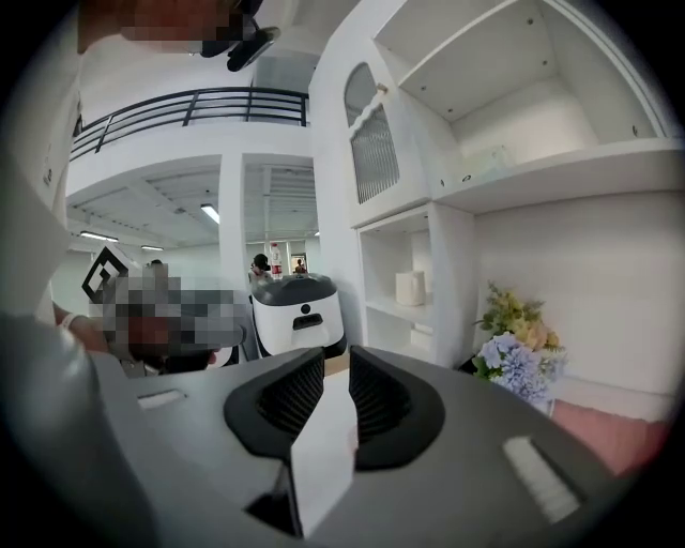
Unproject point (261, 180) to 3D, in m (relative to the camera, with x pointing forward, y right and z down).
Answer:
(1.972, -1.127, -1.286)

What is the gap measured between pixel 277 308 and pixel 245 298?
2.408 ft

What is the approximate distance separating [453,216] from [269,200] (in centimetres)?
302.6

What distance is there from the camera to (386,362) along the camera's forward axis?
80 millimetres

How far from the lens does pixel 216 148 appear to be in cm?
112.4

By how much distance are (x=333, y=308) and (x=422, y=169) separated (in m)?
0.812

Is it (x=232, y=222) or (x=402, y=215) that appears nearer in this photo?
(x=402, y=215)

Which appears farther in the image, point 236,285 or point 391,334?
point 236,285

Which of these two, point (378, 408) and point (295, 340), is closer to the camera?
point (378, 408)

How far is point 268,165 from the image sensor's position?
1560 millimetres

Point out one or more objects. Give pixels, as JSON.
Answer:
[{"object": "narrow gap remains", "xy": [336, 359]}]

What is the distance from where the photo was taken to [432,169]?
270 mm

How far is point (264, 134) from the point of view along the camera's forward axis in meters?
1.303

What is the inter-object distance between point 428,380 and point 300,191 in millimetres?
2947

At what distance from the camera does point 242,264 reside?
1326 mm

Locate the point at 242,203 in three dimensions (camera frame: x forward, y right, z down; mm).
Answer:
(1355, -958, -653)

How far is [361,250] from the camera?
0.519 m

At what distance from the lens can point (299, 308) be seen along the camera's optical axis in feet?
2.717
